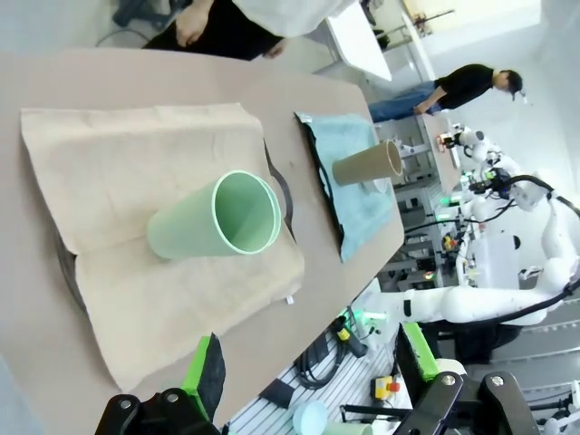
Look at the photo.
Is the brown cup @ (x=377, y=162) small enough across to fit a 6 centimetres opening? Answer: No.
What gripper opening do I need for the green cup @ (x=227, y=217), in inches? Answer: My estimate is 2.9 inches.
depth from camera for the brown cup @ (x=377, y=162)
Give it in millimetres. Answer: Somewhere near 727 millimetres.
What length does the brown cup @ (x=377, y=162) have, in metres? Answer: Approximately 0.170 metres.
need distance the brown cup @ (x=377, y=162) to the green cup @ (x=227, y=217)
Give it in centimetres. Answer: Roughly 45.9 centimetres.
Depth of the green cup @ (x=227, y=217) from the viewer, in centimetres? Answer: About 38.4 centimetres.
